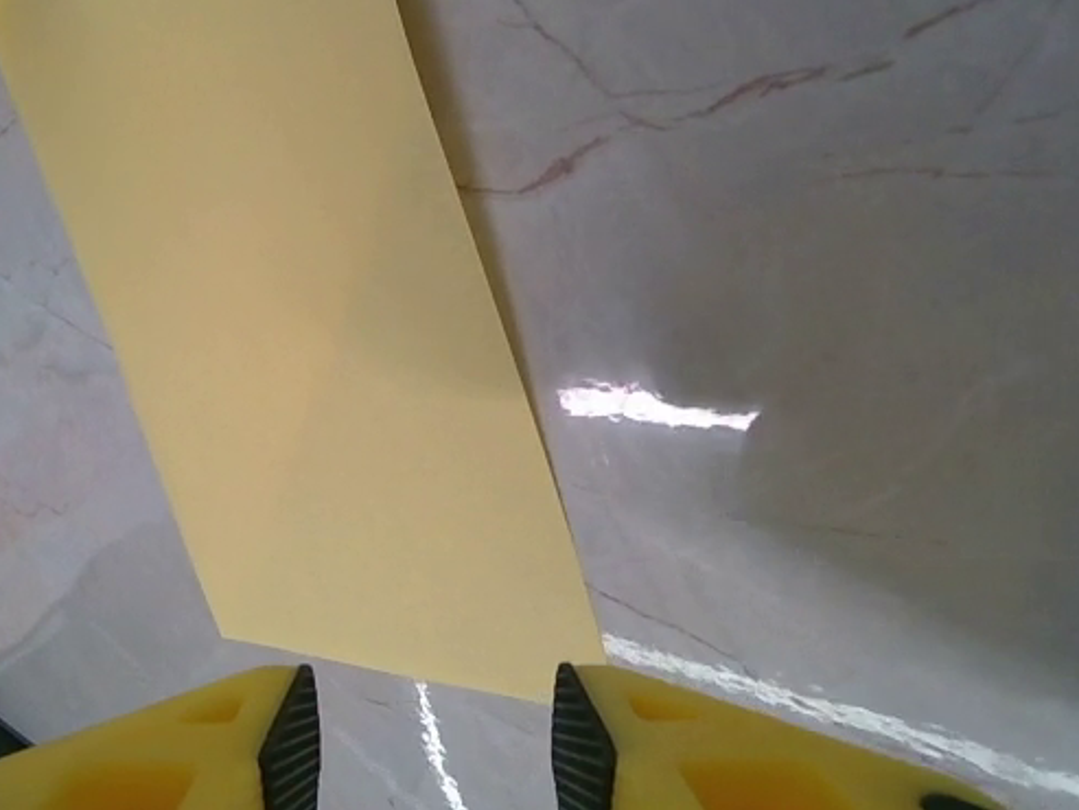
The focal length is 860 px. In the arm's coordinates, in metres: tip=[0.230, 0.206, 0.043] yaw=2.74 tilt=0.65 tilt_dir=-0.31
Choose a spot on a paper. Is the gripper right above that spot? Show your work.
Paper: at (279, 294)
Where the gripper would land: (592, 535)
Error right in the picture ≈ -0.058 m
Error up in the picture ≈ 0.021 m
Picture right, in the arm's axes = (cos(yaw), sin(yaw)) = (cos(2.74), sin(2.74)) = (-0.920, 0.391)
Picture up, in the arm's axes = (-sin(yaw), cos(yaw)) = (-0.391, -0.920)
Move = error right × picture right + error up × picture up = -0.058 × (-0.920, 0.391) + 0.021 × (-0.391, -0.920) = (0.045, -0.042) m
Goal = tip + move = (0.230, 0.206) + (0.045, -0.042) = (0.275, 0.164) m
Distance to move = √(0.045² + (-0.042)²) = 0.062 m
Lined up (within 0.02 m)? 0.062 ≥ 0.02, so no
